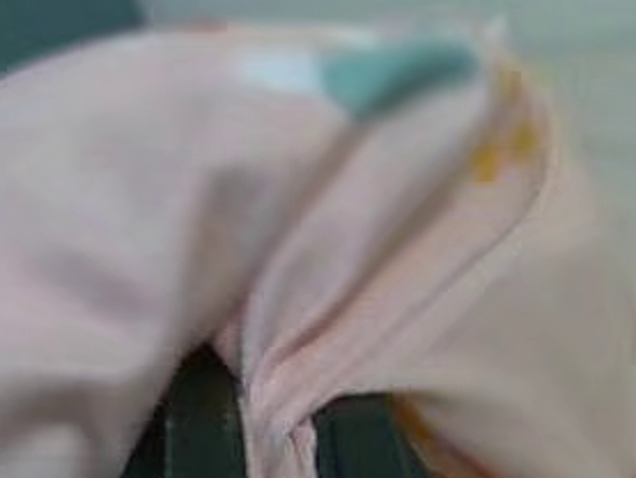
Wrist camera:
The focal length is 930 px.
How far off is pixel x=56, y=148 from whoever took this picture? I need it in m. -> 0.11 metres
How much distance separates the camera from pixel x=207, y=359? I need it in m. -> 0.10 metres
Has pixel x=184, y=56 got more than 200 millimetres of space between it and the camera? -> no
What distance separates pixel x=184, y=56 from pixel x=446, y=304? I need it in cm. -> 5 centimetres
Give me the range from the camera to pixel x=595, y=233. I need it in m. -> 0.14 metres
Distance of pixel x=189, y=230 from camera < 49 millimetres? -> no
